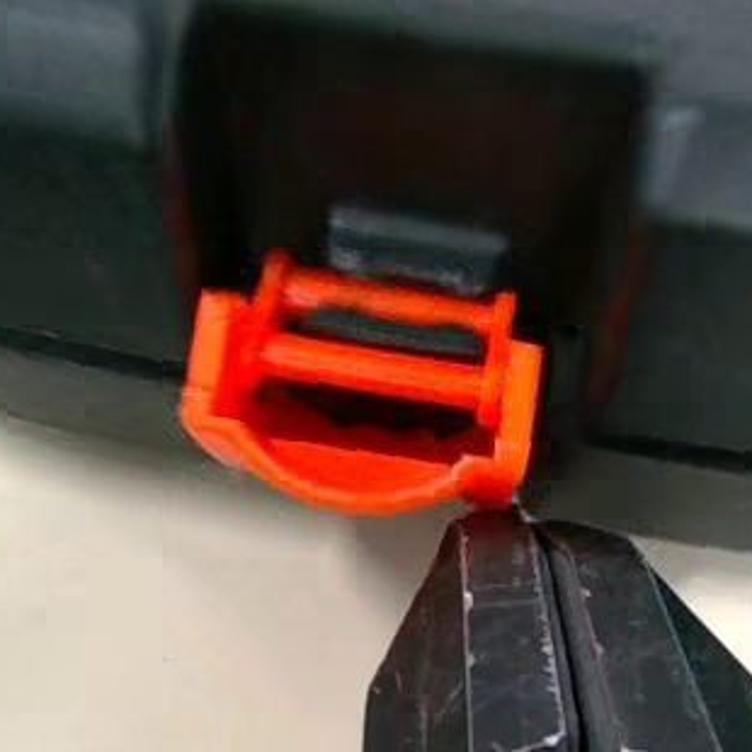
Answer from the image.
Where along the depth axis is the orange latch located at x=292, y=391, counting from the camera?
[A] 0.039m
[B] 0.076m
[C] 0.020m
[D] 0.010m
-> [B] 0.076m
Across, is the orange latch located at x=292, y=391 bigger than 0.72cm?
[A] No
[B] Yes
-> [B] Yes
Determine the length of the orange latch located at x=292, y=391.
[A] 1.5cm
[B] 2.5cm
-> [B] 2.5cm
